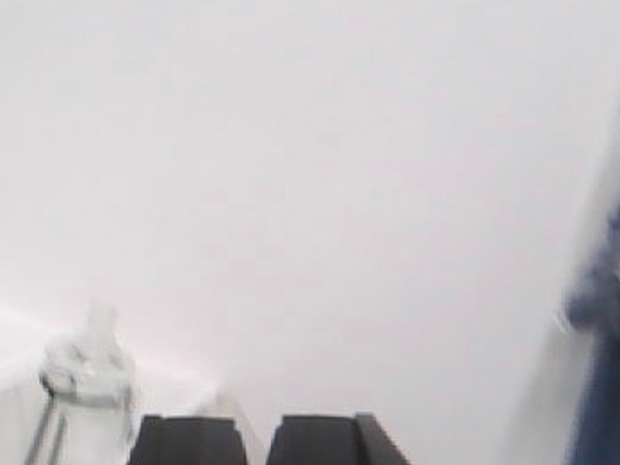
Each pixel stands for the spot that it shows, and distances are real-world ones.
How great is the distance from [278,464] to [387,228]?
2.305ft

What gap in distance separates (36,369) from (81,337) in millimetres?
67

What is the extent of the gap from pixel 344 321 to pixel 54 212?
31.9cm

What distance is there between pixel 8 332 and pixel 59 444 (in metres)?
0.201

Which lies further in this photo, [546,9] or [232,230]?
[232,230]

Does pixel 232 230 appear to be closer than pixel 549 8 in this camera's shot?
No

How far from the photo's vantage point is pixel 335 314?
0.818 m

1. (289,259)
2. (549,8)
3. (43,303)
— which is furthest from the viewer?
(43,303)

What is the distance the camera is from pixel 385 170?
2.611ft

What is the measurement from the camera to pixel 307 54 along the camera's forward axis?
805mm

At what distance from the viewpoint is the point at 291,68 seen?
811 mm

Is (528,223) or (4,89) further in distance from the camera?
(4,89)

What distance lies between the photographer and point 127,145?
0.860m

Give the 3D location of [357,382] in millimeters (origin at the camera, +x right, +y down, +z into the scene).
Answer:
(44, 140, 818)

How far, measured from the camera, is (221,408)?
85.4cm

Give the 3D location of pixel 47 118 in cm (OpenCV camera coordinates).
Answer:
(-26.6, -11.6, 87.9)

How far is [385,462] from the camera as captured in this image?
10.3cm

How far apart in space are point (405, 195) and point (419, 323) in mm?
117

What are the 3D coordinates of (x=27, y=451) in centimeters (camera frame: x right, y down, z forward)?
(-24.6, 19.2, 75.2)

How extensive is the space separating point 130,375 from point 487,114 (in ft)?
1.242

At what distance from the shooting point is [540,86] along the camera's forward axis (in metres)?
0.757

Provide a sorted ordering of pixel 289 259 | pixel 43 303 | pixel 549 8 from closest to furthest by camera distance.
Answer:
pixel 549 8 < pixel 289 259 < pixel 43 303

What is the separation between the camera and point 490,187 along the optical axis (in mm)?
774
